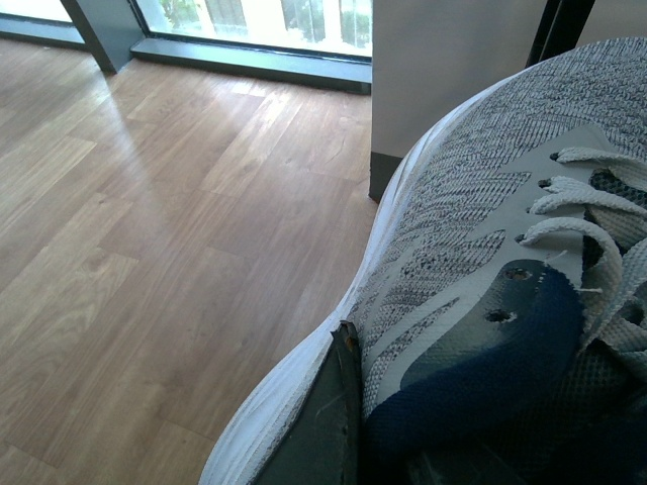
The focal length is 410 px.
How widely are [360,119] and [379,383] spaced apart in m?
1.019

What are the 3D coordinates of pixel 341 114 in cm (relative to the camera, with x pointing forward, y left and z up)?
(104.7, -4.6, 34.7)

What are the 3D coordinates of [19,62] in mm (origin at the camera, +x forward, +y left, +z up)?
(1456, 1104, 677)

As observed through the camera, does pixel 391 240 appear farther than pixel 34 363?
No

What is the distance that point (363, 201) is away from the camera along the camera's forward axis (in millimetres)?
843

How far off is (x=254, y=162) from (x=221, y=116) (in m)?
0.235

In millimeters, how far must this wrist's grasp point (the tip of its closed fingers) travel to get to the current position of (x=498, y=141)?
69

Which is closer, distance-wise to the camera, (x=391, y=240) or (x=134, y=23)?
(x=391, y=240)

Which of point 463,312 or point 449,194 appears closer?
point 463,312

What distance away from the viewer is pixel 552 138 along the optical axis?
11.0 cm

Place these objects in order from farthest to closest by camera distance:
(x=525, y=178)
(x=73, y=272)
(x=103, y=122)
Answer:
(x=103, y=122) → (x=73, y=272) → (x=525, y=178)

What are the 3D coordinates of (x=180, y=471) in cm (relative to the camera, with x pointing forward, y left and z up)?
(56.7, 20.2, -31.6)

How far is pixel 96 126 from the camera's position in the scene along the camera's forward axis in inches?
45.03

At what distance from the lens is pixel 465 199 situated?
0.333 ft

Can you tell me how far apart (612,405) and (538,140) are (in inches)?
2.74

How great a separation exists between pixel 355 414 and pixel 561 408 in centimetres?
4.0

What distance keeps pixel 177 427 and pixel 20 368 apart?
33.1cm

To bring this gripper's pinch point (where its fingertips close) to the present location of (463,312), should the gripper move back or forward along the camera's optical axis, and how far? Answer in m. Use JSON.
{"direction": "back", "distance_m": 0.028}

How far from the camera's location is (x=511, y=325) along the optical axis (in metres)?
0.067

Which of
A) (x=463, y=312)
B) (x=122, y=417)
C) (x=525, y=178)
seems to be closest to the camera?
(x=463, y=312)

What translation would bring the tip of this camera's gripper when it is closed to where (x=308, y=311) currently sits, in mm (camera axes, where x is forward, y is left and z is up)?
(593, 34, -87)

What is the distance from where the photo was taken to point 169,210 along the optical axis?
35.27 inches

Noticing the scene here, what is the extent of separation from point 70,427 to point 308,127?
79.6 centimetres

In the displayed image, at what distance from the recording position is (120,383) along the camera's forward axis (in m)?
0.655

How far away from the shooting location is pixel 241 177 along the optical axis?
3.069ft

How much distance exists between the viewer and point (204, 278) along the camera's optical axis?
2.517 feet

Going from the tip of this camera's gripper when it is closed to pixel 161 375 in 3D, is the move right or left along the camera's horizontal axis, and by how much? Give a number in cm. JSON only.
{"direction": "left", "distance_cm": 27.3}
